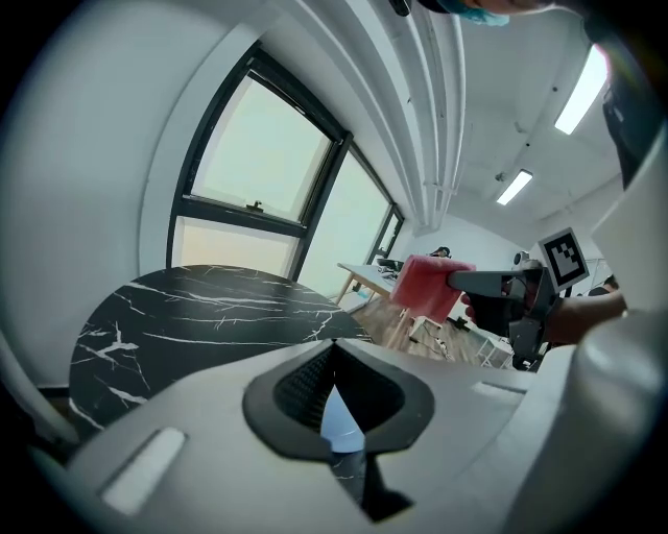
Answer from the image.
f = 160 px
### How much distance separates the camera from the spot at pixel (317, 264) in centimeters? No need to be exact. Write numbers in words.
One hundred sixty-three centimetres

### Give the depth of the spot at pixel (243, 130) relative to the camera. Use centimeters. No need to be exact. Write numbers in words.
Sixty-two centimetres

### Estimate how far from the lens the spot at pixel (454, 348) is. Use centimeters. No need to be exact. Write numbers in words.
One hundred ninety-eight centimetres

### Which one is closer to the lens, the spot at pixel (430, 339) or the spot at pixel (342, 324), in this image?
The spot at pixel (342, 324)

